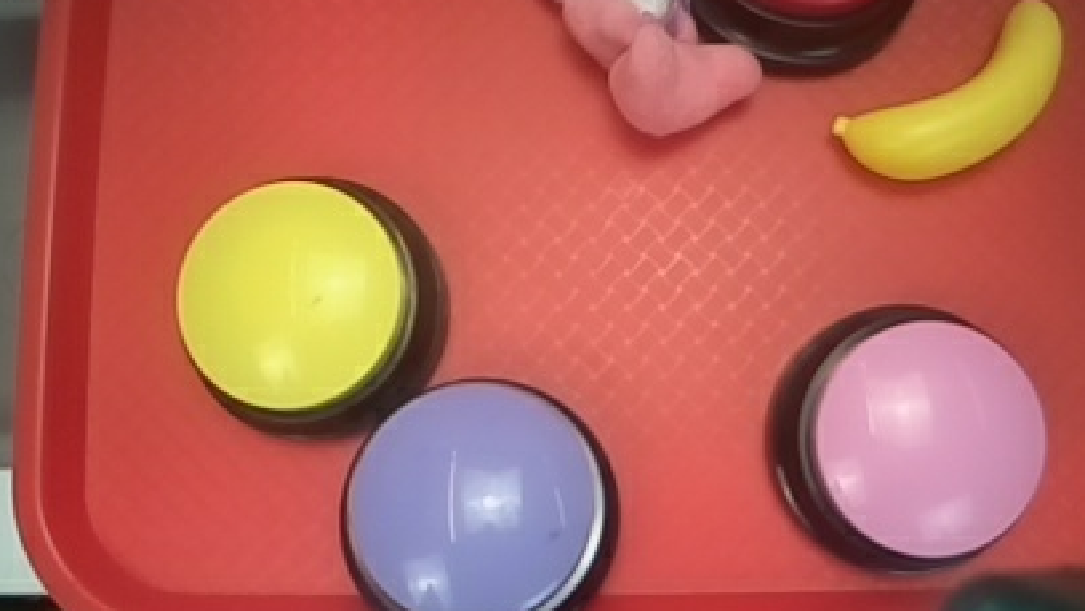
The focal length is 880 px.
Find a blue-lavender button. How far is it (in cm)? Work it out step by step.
Location: (481, 505)
Endpoints: (345, 512), (609, 512)
Apparent size = 609 - 345 = 264 px
Actual size: about 7.6 cm
Distance from the camera = focal length * actual size / apparent size = 880 * 7.6 / 264 = 25.3 cm
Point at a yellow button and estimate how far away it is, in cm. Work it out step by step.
Location: (299, 300)
Endpoints: (177, 298), (411, 298)
Apparent size = 411 - 177 = 234 px
Actual size: about 7.2 cm
Distance from the camera = focal length * actual size / apparent size = 880 * 7.2 / 234 = 27.1 cm
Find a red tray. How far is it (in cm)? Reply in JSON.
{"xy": [598, 284], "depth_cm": 30.1}
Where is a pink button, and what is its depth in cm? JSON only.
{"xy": [929, 438], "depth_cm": 26.3}
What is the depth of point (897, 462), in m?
0.26
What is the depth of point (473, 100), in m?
0.31
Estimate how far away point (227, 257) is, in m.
0.26
